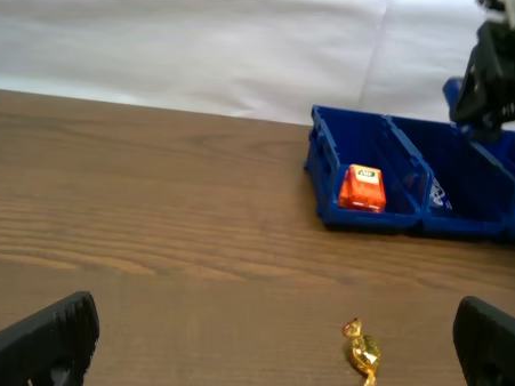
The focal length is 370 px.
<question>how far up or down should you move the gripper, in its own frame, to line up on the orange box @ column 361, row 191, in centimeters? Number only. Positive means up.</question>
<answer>-10.8</answer>
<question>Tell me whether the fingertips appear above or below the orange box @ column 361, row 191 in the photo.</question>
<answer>below</answer>
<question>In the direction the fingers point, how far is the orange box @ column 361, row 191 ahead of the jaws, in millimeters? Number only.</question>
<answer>277</answer>
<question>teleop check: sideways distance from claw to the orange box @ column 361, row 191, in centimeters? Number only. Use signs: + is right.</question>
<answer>7.9</answer>
